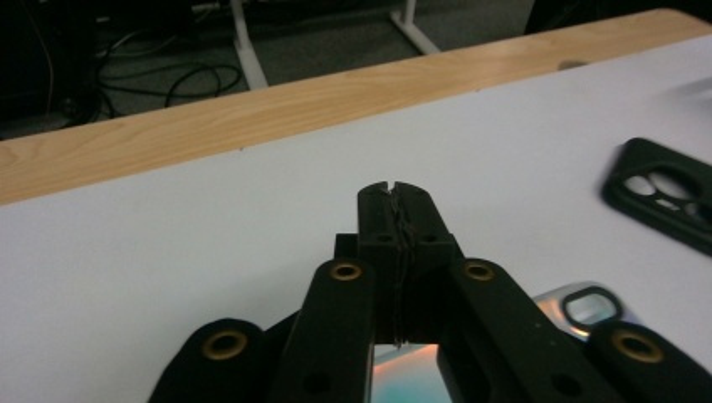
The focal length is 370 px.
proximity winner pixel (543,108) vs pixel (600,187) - pixel (600,187)
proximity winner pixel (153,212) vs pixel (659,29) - pixel (153,212)
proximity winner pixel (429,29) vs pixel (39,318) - pixel (39,318)
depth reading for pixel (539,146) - 26.5 centimetres
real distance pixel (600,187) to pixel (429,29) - 172.1 centimetres
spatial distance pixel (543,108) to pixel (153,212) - 29.5 centimetres
